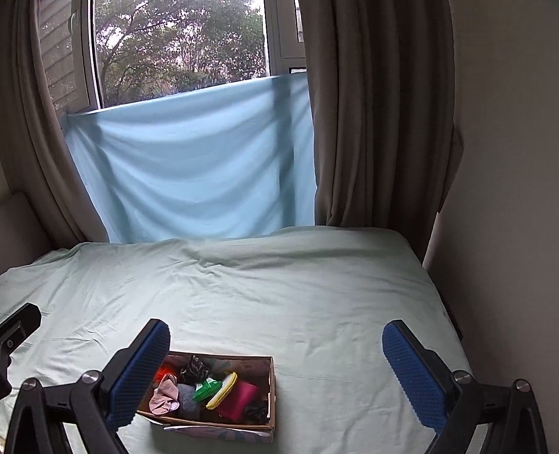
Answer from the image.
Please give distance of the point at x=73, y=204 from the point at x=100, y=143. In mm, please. 326mm.
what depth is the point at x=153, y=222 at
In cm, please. 121.1cm.
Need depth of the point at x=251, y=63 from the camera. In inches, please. 34.9in.
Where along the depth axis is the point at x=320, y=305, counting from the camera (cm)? 70.4cm.
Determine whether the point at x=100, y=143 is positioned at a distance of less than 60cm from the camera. No.
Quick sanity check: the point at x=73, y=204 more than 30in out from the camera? Yes.
